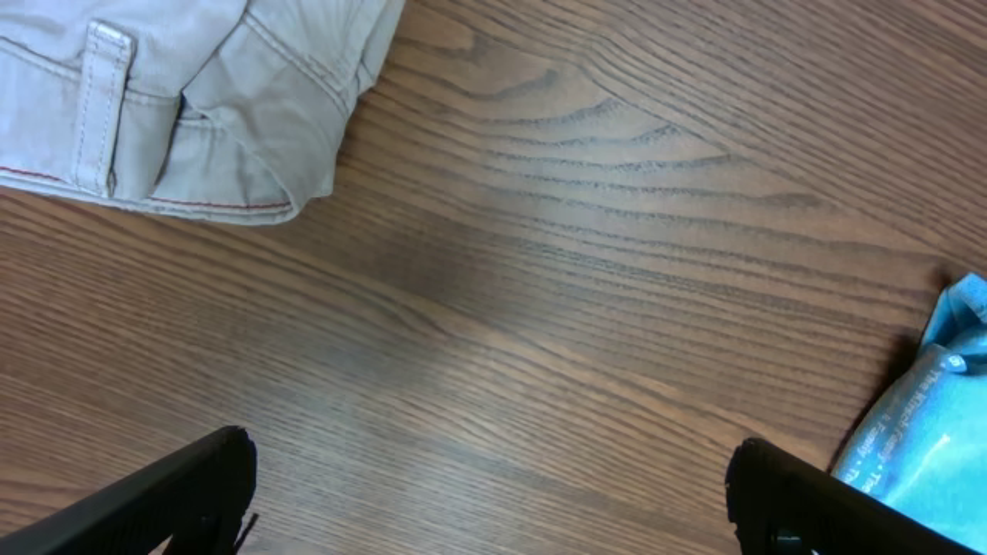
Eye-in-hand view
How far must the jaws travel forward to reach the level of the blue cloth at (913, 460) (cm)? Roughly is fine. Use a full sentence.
Along the tool axis, the blue cloth at (913, 460) sits beyond the tool tip by 12 cm.
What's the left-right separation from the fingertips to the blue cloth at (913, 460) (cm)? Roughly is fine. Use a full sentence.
I need to move sideways to line up with the blue cloth at (913, 460), and the move is 22 cm to the right.
